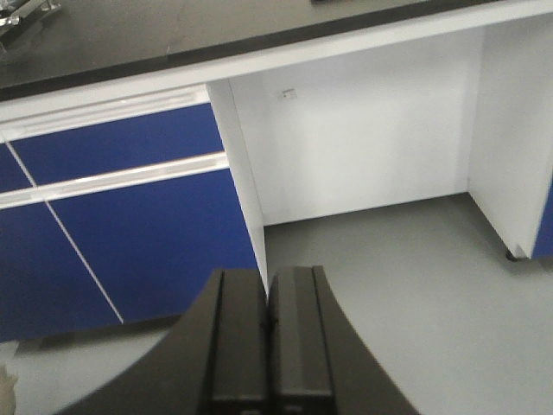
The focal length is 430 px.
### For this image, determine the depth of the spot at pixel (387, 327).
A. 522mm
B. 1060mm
B

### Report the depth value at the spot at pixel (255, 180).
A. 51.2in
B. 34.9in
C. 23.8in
A

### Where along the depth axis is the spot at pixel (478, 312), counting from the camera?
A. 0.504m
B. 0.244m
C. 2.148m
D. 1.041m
D

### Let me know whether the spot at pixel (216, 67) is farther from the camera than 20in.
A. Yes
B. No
A

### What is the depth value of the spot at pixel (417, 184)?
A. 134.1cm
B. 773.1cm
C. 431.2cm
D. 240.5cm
A

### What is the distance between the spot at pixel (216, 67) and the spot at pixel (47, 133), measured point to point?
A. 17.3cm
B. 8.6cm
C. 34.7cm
C

